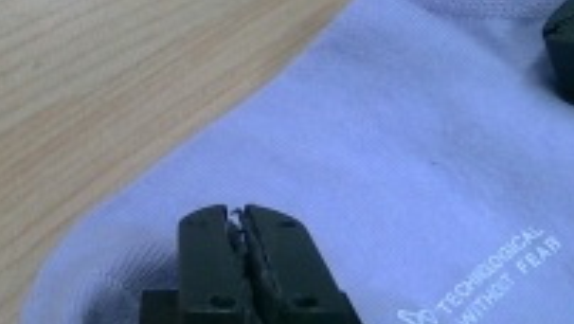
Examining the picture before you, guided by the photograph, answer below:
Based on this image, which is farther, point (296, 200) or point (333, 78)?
point (333, 78)

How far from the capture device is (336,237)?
0.114 metres

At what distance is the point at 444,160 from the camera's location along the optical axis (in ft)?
0.456

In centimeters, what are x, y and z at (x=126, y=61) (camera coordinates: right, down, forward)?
(-3.9, -2.4, 14.6)

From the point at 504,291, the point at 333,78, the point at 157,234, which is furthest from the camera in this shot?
the point at 333,78

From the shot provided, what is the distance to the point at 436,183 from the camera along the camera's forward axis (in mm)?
134

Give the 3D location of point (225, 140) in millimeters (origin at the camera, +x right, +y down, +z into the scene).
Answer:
(-13, -4, 133)

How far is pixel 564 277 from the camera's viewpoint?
139 mm

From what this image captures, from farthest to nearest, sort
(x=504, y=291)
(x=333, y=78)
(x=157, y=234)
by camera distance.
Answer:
(x=333, y=78), (x=504, y=291), (x=157, y=234)

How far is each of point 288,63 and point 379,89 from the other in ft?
0.076

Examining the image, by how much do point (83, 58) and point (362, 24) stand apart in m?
0.069

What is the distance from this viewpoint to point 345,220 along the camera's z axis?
0.118m

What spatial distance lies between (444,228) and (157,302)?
63mm

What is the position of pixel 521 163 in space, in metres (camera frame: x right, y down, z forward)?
(0.051, 0.001, 0.152)

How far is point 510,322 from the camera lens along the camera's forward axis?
11.8 centimetres

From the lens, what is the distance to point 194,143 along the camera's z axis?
13.6cm

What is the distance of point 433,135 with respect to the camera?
0.470ft

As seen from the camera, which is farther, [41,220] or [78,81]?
[78,81]

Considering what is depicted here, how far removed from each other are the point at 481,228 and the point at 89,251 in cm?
8.3

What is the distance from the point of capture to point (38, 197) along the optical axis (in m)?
0.120

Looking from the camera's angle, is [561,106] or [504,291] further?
[561,106]

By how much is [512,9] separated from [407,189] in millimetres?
76

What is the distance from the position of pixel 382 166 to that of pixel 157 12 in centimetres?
7.0
